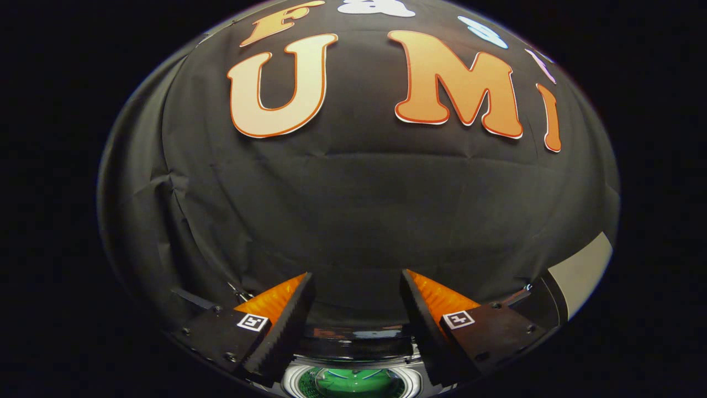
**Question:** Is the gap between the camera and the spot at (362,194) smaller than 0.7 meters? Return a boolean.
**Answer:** True

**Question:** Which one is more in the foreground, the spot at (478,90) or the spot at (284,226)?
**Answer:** The spot at (478,90).

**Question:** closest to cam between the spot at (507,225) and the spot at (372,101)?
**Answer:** The spot at (372,101).

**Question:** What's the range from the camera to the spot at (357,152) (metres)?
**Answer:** 0.36 meters.

